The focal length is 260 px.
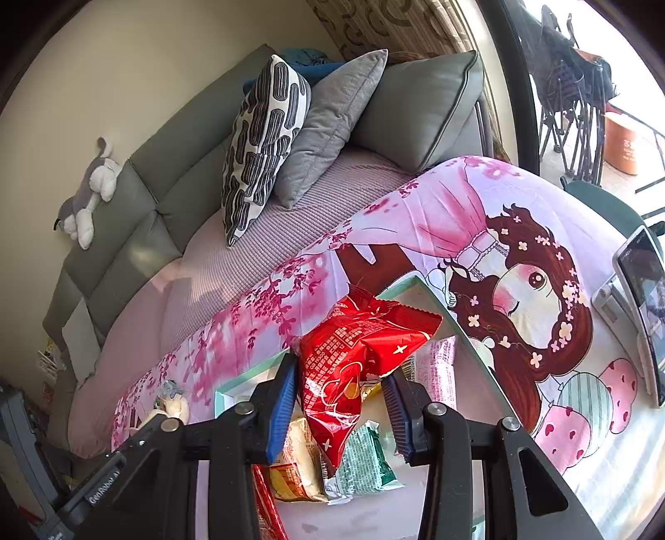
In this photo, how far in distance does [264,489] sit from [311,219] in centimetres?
42.8

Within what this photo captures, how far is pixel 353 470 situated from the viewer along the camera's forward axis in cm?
17.1

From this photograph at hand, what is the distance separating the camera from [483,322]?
0.217 meters

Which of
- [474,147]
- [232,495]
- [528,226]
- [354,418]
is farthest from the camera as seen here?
[474,147]

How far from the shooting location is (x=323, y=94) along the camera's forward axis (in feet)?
1.353

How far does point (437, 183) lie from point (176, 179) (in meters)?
0.974

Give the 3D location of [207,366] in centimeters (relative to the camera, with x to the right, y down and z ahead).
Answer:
(-21.6, 12.2, 37.5)

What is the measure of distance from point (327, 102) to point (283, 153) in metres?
0.145

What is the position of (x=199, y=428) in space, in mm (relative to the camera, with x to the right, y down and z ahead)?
(-46, 45, 68)

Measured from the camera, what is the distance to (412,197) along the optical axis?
1.197ft

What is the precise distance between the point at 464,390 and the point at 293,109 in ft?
1.633

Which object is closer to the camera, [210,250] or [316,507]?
[316,507]

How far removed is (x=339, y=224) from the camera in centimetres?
41.8

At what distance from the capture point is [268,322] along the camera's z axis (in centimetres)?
35.9

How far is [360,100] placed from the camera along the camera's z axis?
0.409 m

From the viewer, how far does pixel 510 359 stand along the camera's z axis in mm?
185

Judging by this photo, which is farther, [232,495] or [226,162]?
[226,162]
